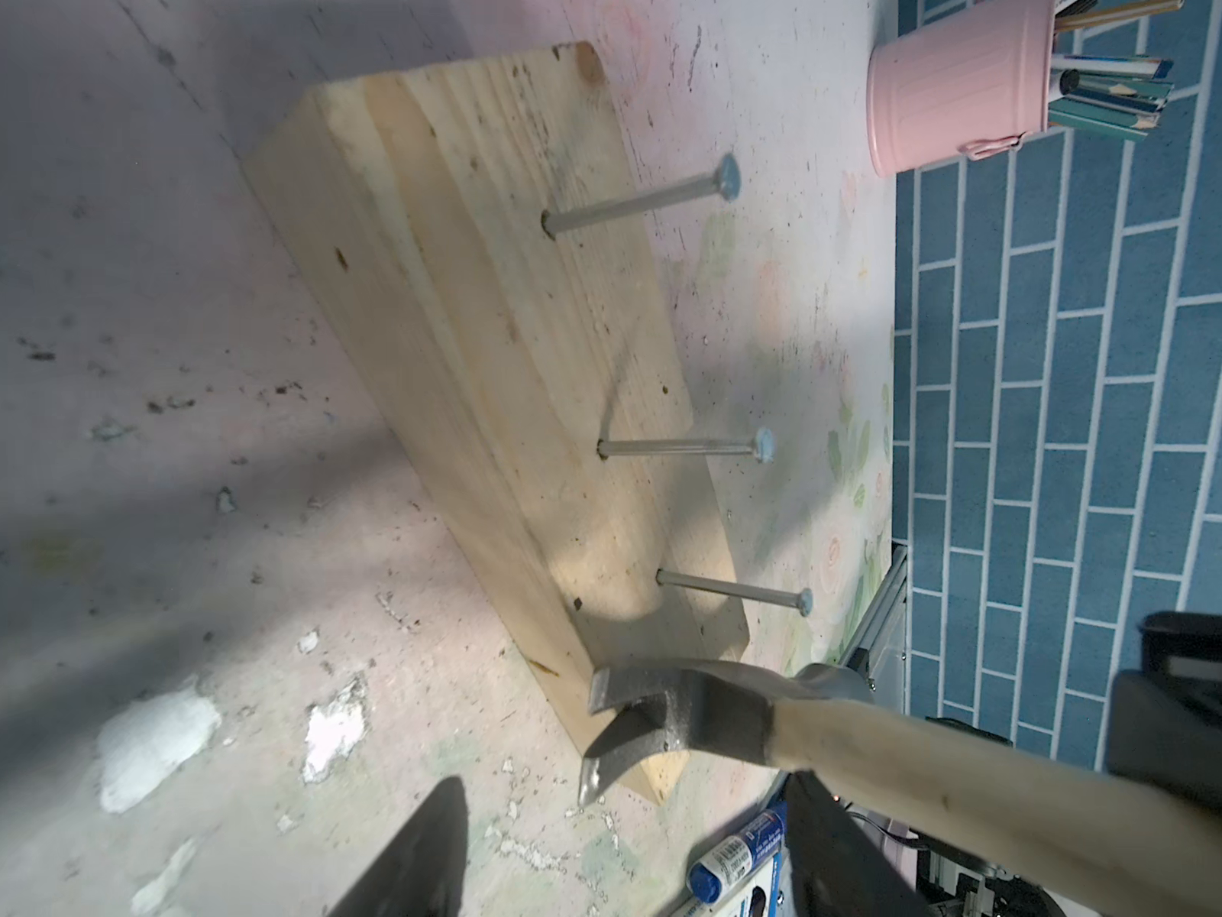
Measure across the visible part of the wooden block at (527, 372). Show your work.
True size ~ 8.2 cm
Edge pixels: (403, 443), (660, 297)
Apparent size = sqrt((660 - 403)**2 + (443 - 297)**2) = 296 px
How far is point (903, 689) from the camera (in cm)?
71.9
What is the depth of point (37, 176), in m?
0.085
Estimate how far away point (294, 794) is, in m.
0.124
